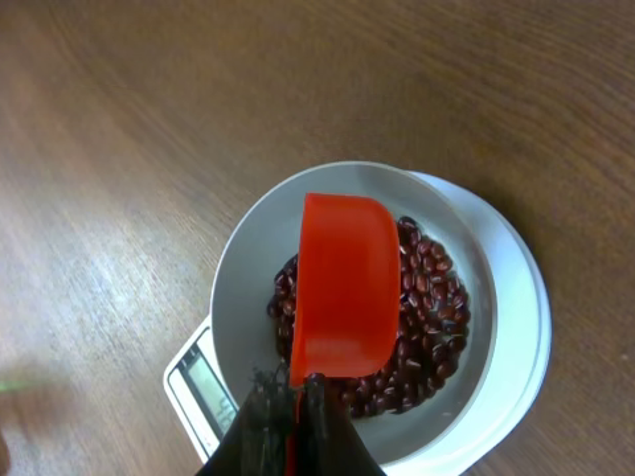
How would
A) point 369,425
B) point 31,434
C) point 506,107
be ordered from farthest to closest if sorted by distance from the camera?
1. point 31,434
2. point 506,107
3. point 369,425

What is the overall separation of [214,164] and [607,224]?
25.3 centimetres

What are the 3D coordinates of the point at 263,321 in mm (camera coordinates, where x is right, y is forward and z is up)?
(-26, 210, -41)

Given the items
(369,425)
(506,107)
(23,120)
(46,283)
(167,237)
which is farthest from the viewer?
(23,120)

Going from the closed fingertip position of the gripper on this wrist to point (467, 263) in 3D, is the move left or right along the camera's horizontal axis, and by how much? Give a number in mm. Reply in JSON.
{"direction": "right", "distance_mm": 67}

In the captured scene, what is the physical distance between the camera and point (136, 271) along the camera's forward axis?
0.339 metres

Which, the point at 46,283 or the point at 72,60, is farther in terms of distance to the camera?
the point at 72,60

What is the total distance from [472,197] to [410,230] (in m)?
0.033

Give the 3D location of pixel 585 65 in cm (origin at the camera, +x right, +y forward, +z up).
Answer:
(14.2, 23.1, 9.1)

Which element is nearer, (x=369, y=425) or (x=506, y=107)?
(x=369, y=425)

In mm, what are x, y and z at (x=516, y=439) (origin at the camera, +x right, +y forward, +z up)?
(95, 208, -97)

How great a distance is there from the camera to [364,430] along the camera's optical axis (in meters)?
0.187

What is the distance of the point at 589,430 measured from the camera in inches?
7.78

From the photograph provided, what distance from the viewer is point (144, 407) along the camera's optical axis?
30.8cm

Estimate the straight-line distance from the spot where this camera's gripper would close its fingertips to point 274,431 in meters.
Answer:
0.022

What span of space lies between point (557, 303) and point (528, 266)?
4.1 cm

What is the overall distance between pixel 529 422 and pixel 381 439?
83mm

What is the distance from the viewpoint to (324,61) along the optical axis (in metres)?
0.304

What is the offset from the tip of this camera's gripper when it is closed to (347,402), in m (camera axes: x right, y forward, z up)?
(0.018, 0.103, -0.041)

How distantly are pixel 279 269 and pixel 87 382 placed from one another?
0.229 m

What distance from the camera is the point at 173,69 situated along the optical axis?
372 millimetres

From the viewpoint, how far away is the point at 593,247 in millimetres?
212

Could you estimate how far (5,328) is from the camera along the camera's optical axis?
401mm

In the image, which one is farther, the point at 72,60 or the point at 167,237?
the point at 72,60

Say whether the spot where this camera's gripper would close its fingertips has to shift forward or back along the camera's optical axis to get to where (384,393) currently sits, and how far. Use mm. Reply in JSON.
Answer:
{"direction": "forward", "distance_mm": 98}

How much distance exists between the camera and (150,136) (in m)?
0.367

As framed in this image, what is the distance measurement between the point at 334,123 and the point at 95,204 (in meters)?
0.234
